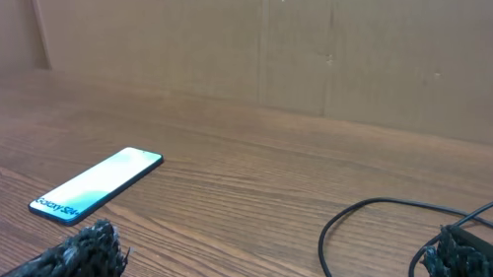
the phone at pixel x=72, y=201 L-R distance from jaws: left by 26.2 cm
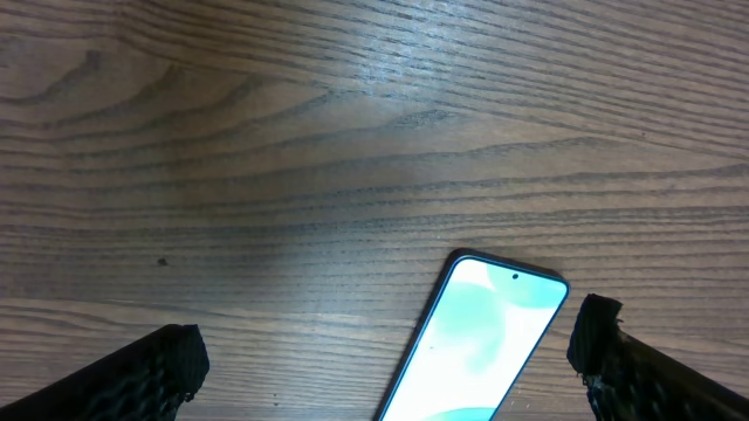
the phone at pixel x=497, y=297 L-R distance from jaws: right by 6.9 cm
